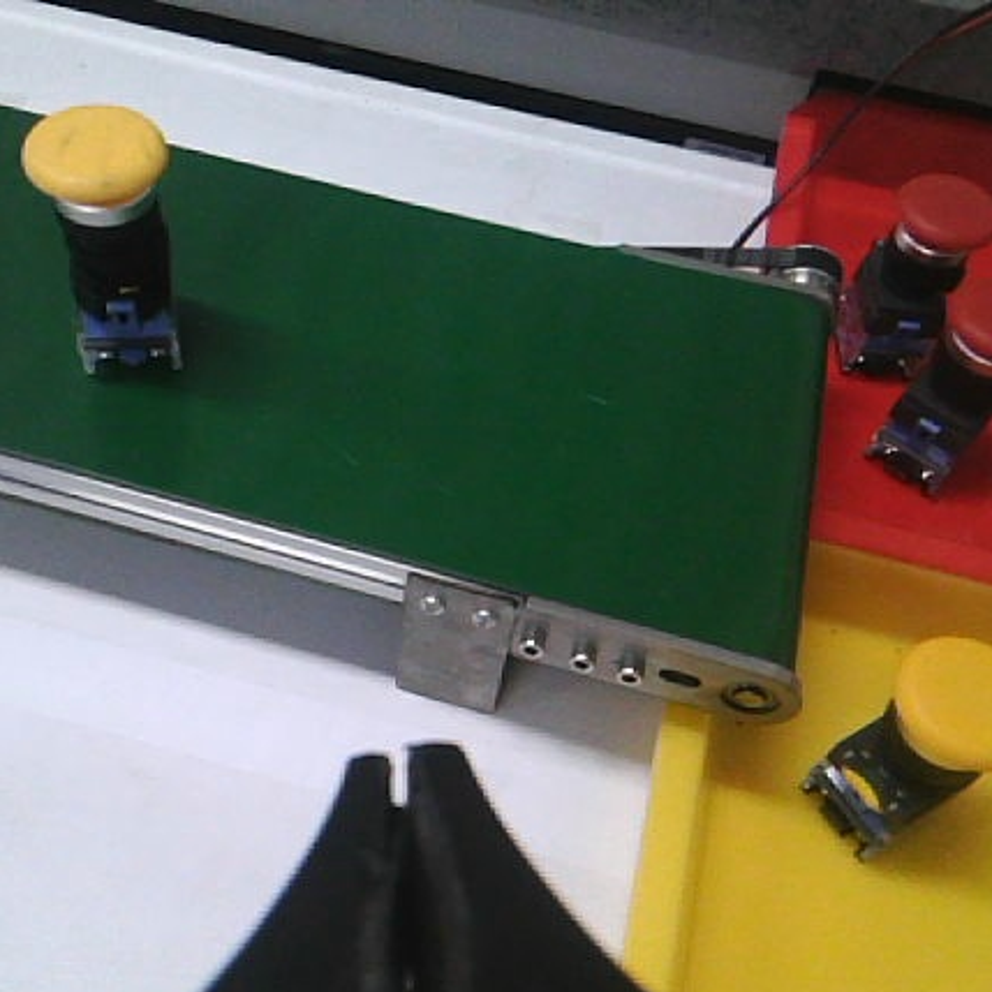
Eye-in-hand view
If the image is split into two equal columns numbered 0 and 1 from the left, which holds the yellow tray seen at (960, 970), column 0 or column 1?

column 1

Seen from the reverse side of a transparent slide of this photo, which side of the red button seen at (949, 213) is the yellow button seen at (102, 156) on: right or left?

right

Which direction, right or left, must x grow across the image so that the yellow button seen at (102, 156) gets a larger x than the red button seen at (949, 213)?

left

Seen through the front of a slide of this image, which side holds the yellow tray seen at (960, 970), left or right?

right

